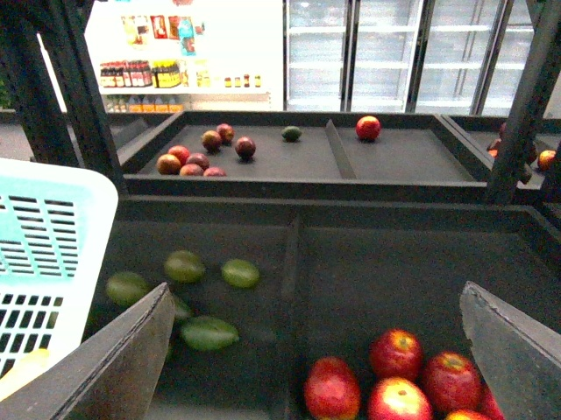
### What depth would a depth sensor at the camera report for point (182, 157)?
112.5 cm.

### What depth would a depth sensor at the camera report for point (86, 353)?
7.1 cm.

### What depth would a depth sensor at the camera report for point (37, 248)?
39.8 cm.

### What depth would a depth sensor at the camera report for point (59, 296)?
45.8 cm.

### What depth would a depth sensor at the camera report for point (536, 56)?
70.6 cm.

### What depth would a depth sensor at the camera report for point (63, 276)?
45.0 cm.

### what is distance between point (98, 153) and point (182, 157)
37.9 cm.

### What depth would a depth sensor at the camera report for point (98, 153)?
75.9 cm.

